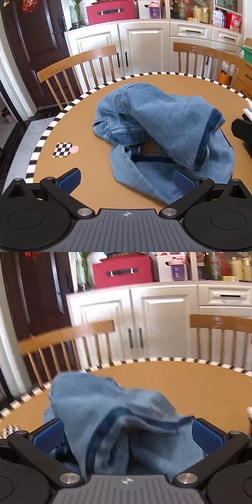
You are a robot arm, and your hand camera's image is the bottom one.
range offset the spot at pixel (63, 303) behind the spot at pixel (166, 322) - 0.54 m.
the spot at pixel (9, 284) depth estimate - 1.78 m.
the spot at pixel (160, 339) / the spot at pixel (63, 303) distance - 1.10 m.
